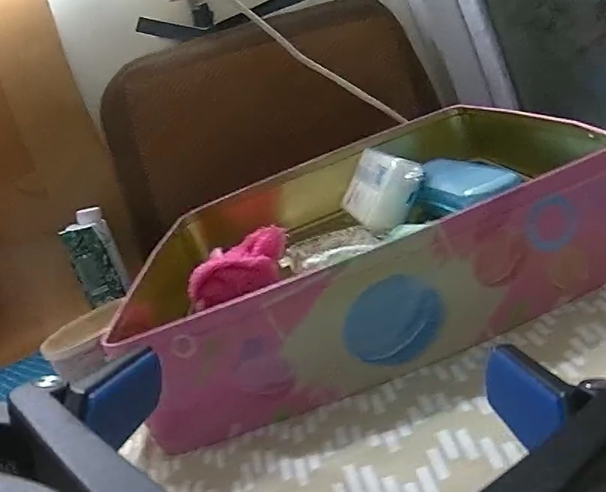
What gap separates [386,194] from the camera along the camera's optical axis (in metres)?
0.441

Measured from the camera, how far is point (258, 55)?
0.600 meters

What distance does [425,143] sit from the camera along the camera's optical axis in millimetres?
544

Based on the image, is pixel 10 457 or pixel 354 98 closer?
pixel 10 457

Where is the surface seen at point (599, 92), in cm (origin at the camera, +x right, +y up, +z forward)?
(28.0, 14.3, 46.2)

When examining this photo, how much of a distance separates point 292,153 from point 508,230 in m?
0.395

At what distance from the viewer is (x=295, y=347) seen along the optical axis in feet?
0.874

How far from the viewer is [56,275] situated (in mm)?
645

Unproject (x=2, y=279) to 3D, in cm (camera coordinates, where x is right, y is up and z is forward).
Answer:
(-38.0, -4.5, 63.5)

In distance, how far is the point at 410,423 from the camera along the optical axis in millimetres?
235

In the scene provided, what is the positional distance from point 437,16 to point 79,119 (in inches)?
17.48

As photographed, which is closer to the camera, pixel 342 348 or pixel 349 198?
pixel 342 348

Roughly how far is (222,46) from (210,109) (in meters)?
0.073

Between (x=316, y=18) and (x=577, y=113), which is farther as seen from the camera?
(x=316, y=18)

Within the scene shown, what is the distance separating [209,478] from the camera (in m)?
0.253

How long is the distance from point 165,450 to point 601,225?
0.850ft

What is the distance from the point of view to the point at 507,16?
1.812 feet
